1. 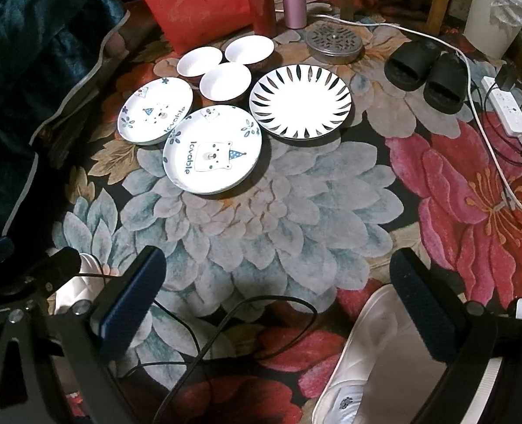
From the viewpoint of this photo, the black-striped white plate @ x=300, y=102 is fifty centimetres away.
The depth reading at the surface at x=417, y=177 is forty-two centimetres.
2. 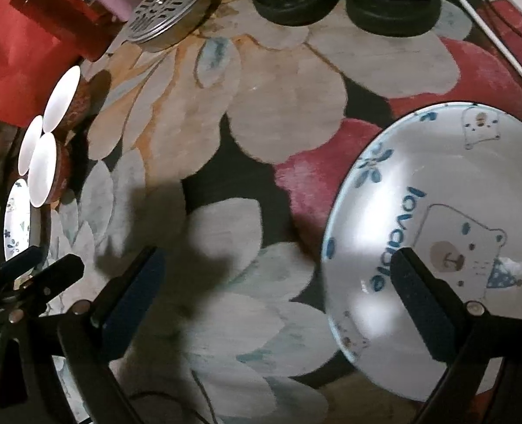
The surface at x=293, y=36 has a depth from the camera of twenty-two centimetres.
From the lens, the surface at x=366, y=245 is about fifteen centimetres away.
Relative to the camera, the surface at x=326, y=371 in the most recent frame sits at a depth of seventeen centimetres.
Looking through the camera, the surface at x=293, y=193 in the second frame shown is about twenty centimetres away.
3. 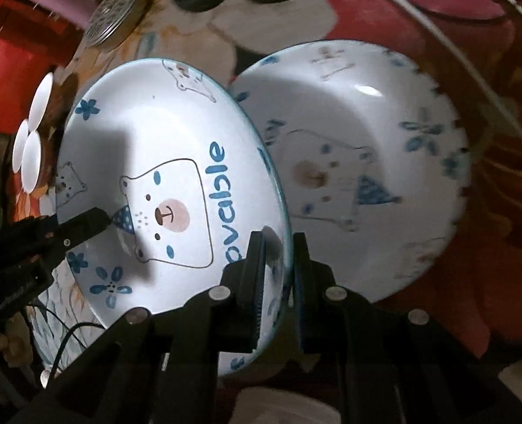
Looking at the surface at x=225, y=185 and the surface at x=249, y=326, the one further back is the surface at x=225, y=185.
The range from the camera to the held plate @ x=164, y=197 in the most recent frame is sixteen centimetres.
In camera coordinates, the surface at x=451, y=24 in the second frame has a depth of sixteen centimetres.
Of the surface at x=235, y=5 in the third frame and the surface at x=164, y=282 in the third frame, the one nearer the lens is the surface at x=164, y=282 in the third frame.
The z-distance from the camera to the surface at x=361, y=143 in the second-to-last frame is nineteen centimetres.
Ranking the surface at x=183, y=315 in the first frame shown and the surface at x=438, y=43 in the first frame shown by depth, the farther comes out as the surface at x=438, y=43 in the first frame shown.
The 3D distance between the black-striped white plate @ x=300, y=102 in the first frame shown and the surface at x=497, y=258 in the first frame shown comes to forty-nine centimetres.
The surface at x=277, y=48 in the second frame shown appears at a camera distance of twenty-two centimetres.
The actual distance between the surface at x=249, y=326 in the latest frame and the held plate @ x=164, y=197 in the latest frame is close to eleven centimetres.
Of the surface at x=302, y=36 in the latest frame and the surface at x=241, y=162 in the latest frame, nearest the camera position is the surface at x=241, y=162 in the latest frame.
